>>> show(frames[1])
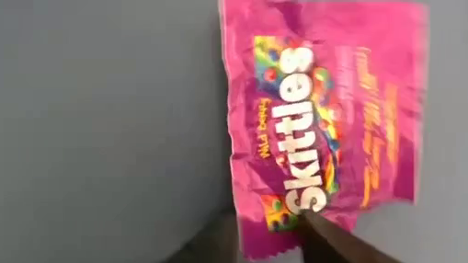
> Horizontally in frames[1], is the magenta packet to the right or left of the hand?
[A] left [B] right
[B] right
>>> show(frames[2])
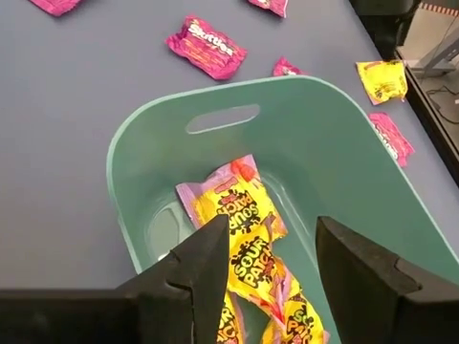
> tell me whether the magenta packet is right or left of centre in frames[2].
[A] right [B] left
[A] right
